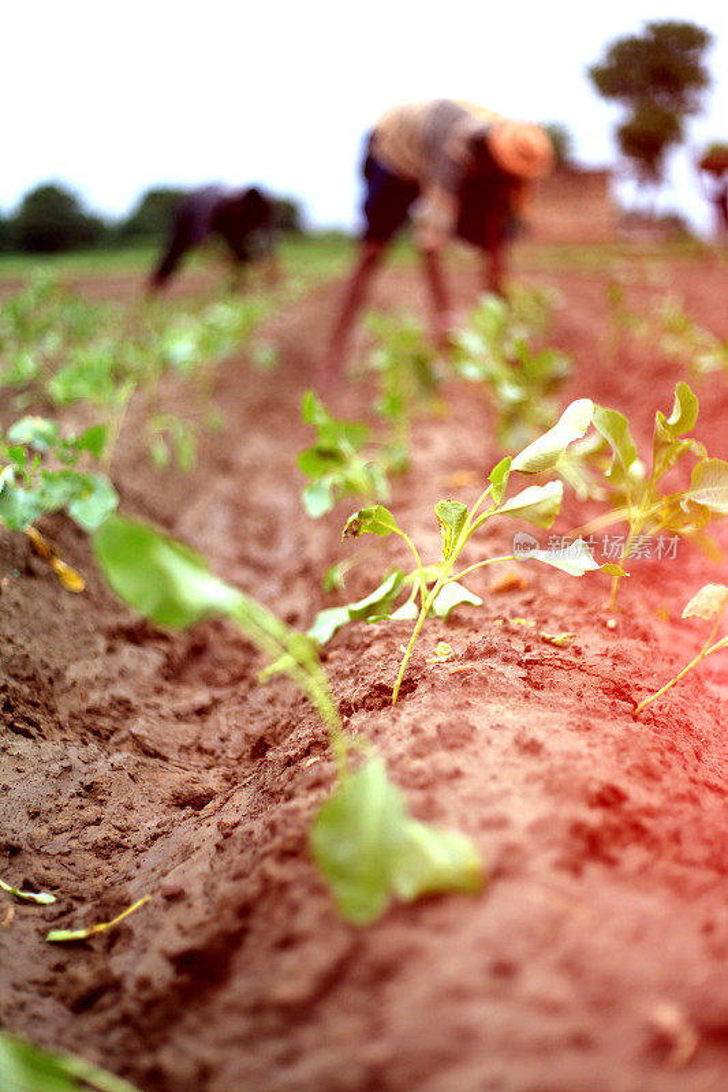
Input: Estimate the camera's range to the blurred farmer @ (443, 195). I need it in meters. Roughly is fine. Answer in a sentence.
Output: The blurred farmer @ (443, 195) appears at a camera distance of 4.5 m.
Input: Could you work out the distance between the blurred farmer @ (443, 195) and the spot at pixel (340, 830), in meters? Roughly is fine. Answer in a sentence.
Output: The distance separating the blurred farmer @ (443, 195) and the spot at pixel (340, 830) is roughly 3.2 m.
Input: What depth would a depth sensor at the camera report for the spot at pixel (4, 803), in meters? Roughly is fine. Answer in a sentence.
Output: The camera is separated from the spot at pixel (4, 803) by 2.4 m.
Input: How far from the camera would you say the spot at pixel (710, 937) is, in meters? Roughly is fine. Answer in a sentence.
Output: The distance from the camera to the spot at pixel (710, 937) is 2.0 m.
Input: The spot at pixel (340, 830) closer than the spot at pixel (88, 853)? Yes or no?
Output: Yes.
